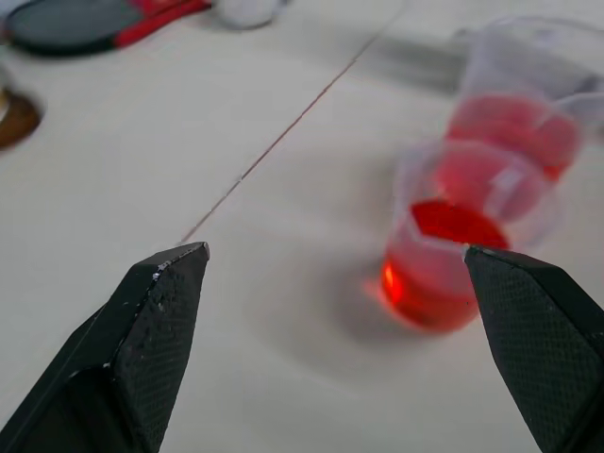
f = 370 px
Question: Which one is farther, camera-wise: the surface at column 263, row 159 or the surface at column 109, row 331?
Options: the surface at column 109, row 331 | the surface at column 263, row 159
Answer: the surface at column 263, row 159

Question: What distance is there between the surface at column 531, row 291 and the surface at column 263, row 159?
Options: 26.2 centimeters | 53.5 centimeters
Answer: 26.2 centimeters

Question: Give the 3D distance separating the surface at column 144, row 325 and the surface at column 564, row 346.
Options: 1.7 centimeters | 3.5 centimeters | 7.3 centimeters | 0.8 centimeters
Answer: 7.3 centimeters

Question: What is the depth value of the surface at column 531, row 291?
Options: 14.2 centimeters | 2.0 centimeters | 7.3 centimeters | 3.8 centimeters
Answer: 7.3 centimeters

